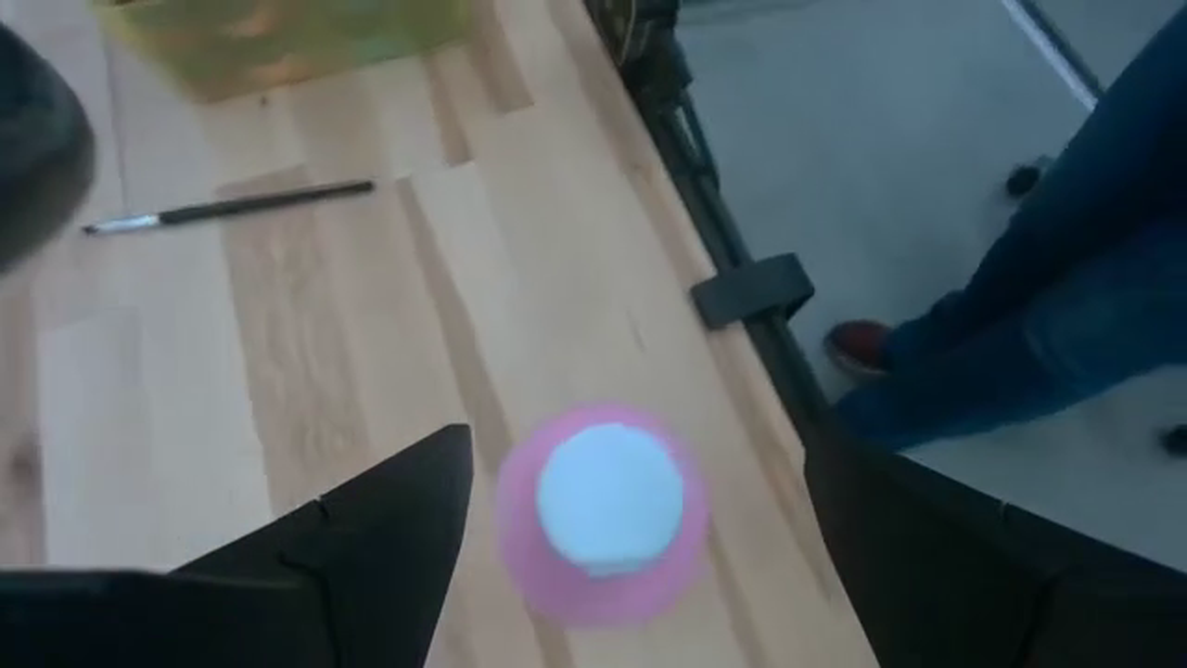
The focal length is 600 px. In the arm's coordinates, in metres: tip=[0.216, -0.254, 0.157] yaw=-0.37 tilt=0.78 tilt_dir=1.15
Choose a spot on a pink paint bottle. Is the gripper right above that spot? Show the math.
Pink paint bottle: at (607, 501)
Going straight down, the gripper lands at: (650, 449)
Offset right in the image: about -0.008 m
Offset up in the image: about -0.010 m
Image right, in the arm's axes = (cos(yaw), sin(yaw)) = (cos(-0.37), sin(-0.37)) = (0.932, -0.362)
Image up, in the arm's axes = (-sin(yaw), cos(yaw)) = (0.362, 0.932)
Move = offset right * image right + offset up * image up = -0.008 * (0.932, -0.362) + (-0.010) * (0.362, 0.932) = (-0.011, -0.006) m
Target = tip + move = (0.216, -0.254) + (-0.011, -0.006) = (0.205, -0.260) m
Length of the move = sqrt((-0.011)^2 + (-0.006)^2) = 0.013 m
Lined up (within 0.02 m)? 0.013 < 0.02, so yes
